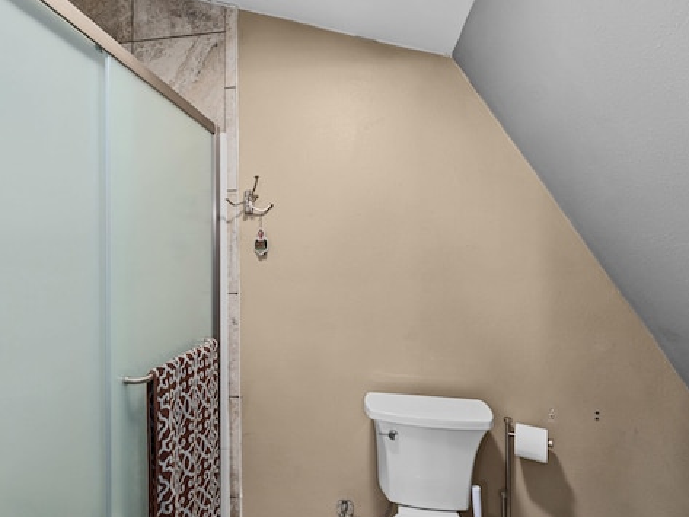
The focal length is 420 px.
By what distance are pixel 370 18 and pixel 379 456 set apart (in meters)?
1.58

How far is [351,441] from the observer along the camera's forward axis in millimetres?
1639

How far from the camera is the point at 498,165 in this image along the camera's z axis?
1.62 metres

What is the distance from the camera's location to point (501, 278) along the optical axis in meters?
1.62

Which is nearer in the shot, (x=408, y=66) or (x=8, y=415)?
(x=8, y=415)

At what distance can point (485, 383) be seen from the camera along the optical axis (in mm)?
1621

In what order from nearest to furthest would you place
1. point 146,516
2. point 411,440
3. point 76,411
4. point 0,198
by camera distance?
point 0,198
point 76,411
point 146,516
point 411,440

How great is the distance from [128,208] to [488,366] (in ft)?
4.46

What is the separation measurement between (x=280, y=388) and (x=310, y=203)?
2.47 ft

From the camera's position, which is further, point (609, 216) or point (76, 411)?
point (609, 216)

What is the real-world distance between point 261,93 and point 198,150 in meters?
0.37

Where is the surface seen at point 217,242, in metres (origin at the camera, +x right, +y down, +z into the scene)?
(-0.52, -0.06, 1.63)

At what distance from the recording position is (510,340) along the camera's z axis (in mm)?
1621

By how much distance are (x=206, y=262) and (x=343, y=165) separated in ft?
2.15

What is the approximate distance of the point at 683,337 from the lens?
1.41 meters

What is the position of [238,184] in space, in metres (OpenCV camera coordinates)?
(-0.44, -0.30, 1.65)

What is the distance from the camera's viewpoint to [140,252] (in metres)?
1.13

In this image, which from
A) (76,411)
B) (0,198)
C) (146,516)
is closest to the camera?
(0,198)

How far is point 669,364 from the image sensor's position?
159 centimetres

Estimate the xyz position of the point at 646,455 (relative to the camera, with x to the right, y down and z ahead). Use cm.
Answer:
(107, 70, 159)

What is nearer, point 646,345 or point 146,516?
point 146,516

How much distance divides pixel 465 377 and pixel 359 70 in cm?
125

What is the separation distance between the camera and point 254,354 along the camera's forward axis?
1.66 m
